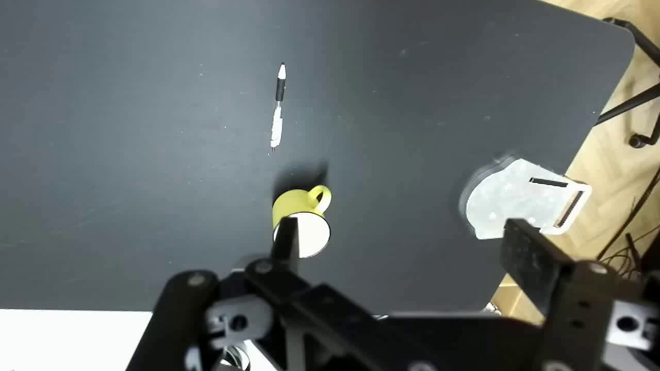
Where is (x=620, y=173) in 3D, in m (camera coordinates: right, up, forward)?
(1.528, 0.074, 2.004)

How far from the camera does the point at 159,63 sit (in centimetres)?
52.8

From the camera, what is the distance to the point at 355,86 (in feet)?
1.978

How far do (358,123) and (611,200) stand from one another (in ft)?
6.864

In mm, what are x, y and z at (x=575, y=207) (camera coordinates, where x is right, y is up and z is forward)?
(530, -44, 824)

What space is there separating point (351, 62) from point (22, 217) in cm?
57.2

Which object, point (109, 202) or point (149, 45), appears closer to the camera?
point (149, 45)

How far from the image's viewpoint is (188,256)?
70.1 cm

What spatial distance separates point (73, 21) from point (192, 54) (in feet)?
0.472

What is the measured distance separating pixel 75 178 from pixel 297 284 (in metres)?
0.617

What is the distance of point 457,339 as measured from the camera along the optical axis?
0.088 meters

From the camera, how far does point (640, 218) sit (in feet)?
7.276

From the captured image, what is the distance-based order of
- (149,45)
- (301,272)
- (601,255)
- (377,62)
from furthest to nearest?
(601,255), (301,272), (377,62), (149,45)

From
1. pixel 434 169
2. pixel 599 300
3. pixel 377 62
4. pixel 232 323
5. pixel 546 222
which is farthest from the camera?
pixel 546 222

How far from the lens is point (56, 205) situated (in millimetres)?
601

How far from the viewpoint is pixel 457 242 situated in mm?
828

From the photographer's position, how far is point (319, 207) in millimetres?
637

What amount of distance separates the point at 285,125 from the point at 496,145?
40.3cm

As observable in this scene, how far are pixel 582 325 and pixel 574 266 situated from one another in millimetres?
42

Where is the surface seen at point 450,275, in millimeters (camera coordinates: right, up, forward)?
(277, -205, 878)

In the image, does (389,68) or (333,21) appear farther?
(389,68)

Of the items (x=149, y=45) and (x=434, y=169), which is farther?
(x=434, y=169)

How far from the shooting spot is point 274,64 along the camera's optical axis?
56.0 cm
